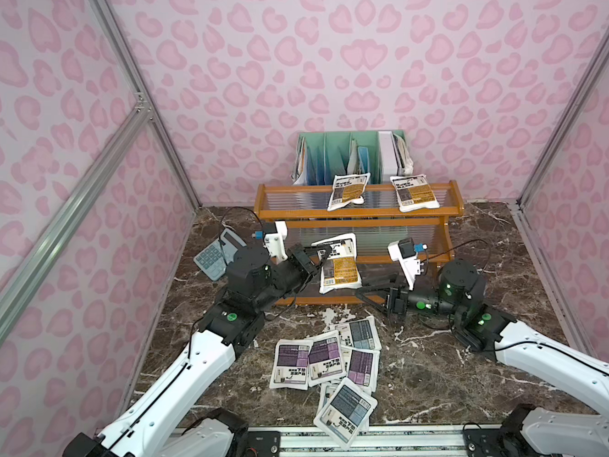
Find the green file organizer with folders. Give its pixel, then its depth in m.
(324, 155), 1.086 m
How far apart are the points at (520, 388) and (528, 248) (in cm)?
47.4
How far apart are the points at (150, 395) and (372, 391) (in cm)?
52.6
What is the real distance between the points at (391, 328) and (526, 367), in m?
0.434
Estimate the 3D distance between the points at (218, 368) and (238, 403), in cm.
38.0
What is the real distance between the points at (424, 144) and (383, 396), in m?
0.751
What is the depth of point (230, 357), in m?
0.525
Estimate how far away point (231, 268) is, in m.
0.537
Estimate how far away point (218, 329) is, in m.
0.532
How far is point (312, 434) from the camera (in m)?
0.784
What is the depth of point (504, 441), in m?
0.666
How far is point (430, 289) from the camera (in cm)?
65.1
